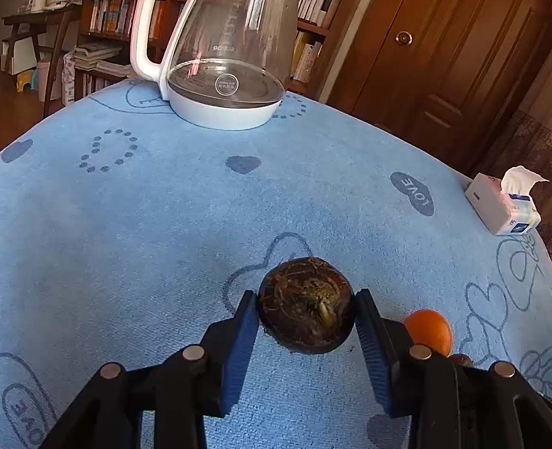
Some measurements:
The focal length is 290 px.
Measure how far point 359,22 and point 257,256 are from each other. Use m. Leave out the unit.
Answer:
1.274
For point 488,199 and point 359,22, which is farther from the camera?
Answer:
point 359,22
Distance of point 441,338 from the lens in m? Leave out the unit.
Answer:
0.158
How much distance separates the camera from point 461,89 in m? Leave out the unit.
Answer:
0.998
Can you tell if point 450,288 is closer to the camera than point 304,448?
Answer:
no
Point 257,256 is less than 0.32 metres from camera, true?
Answer:
yes
How far apart, point to point, are point 461,89 and point 450,288 in m? Leave out the unit.
Answer:
1.214
Measure the straight-line distance from point 441,338 to point 488,199. Use m. Leave out the unit.
Answer:
0.290
